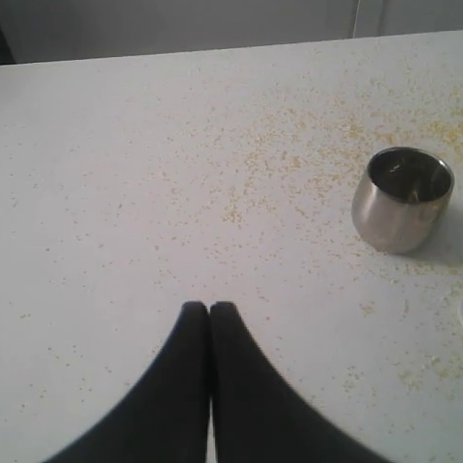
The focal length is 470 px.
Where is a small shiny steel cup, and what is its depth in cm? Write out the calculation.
Position in the image: (405, 188)
Endpoints: (378, 250), (422, 151)
Span in pixels = √((422 − 378)² + (250 − 151)²) = 108 px
Real span ≈ 9.2 cm
Depth = focal length × real span ÷ span in pixels = 470 × 9.2 ÷ 108 = 40.0 cm
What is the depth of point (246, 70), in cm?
65.3
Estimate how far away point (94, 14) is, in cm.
93.0
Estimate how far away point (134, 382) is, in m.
0.376
